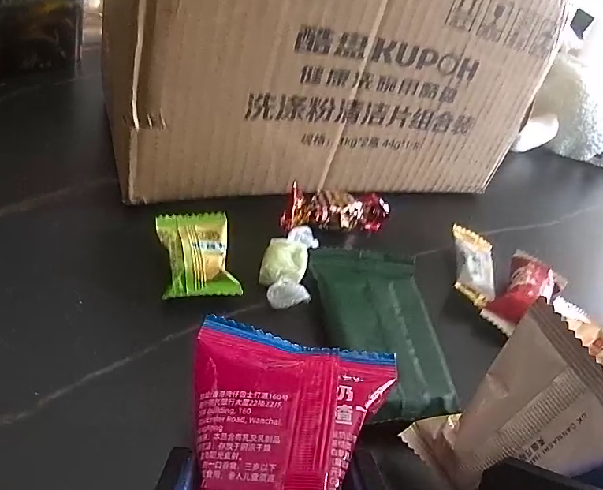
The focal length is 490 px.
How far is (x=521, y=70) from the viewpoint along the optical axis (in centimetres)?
24.4

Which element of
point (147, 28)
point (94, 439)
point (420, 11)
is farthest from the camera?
point (420, 11)

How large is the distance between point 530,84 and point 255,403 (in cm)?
24.6

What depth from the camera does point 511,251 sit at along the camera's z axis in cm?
27.8

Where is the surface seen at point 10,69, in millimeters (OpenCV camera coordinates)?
(-225, -153, 322)

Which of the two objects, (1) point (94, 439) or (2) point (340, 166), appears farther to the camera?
(2) point (340, 166)

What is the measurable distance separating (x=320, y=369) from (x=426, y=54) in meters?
0.168

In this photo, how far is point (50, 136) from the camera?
26.5cm

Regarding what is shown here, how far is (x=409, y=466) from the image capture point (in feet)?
0.508

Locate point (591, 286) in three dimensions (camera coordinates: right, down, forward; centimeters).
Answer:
(19.3, 1.8, 28.1)

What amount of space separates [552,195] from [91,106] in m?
0.358

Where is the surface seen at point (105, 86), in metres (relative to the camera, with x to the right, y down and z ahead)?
(-0.127, -0.111, 0.295)

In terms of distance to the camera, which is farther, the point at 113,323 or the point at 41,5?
the point at 41,5

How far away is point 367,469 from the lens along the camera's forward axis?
3.96 inches

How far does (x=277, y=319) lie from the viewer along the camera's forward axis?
19.2cm

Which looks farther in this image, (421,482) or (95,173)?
(95,173)

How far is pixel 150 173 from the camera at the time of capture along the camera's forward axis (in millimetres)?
212

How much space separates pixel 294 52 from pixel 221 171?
6.7cm

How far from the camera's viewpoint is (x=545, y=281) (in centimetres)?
23.3

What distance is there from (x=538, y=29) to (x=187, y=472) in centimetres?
26.5

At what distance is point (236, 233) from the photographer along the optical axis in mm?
226

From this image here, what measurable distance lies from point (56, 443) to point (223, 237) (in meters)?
0.109

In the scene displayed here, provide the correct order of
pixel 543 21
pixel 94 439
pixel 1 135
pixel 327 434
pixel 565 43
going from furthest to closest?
1. pixel 565 43
2. pixel 1 135
3. pixel 543 21
4. pixel 94 439
5. pixel 327 434
